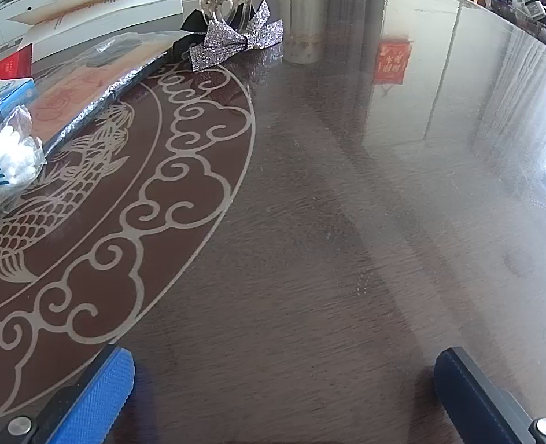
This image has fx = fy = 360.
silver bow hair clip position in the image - (235, 35)
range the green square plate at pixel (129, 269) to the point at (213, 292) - not in the image
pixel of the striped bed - not visible
